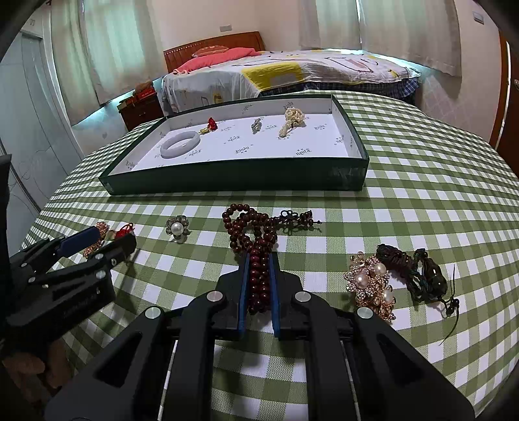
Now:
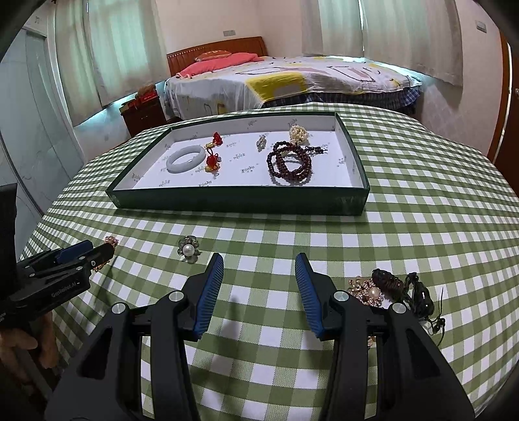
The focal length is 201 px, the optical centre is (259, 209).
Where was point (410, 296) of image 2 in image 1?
[420, 273]
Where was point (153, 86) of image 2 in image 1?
[150, 83]
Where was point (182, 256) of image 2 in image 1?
[171, 236]
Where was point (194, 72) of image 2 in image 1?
[191, 68]
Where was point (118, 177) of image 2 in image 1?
[112, 164]
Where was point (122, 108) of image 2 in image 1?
[120, 106]
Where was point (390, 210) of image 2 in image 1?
[392, 186]
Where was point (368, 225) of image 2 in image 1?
[370, 200]
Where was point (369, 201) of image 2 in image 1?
[369, 176]
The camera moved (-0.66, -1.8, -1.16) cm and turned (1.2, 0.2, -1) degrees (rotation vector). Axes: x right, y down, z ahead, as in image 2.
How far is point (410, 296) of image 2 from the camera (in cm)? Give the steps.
Same point in image 1: (420, 273)
Lens distortion: too large to triangulate
Estimated depth ≈ 11.1 cm
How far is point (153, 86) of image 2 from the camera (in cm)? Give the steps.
Same point in image 1: (150, 83)
Lens distortion: too large to triangulate
Estimated depth ≈ 166.5 cm
